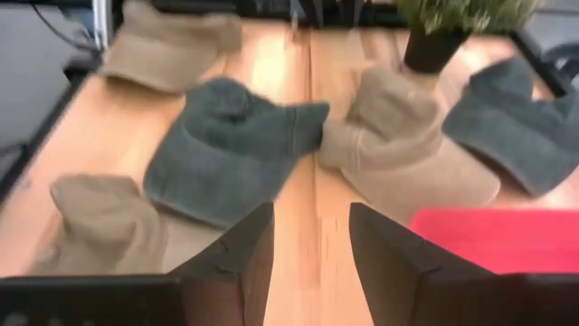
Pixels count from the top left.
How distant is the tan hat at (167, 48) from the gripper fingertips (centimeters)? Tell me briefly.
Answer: 41.6 cm from the fingertips.
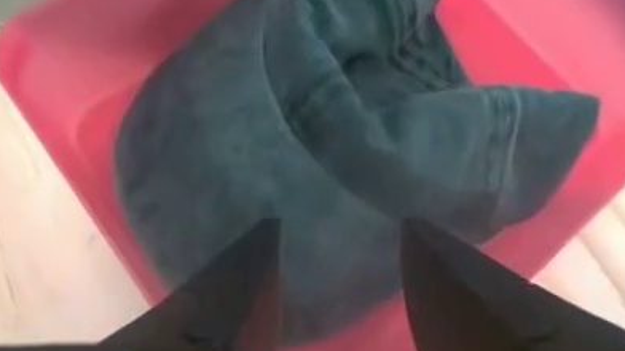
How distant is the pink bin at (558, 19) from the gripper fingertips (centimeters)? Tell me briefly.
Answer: 23.1 cm from the fingertips.
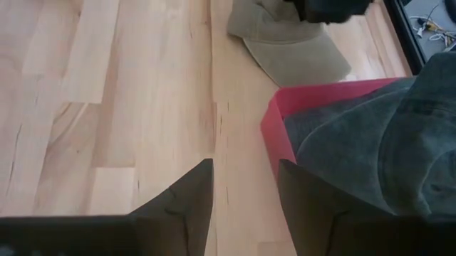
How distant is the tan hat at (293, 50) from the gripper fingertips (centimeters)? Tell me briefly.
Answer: 30.5 cm from the fingertips.
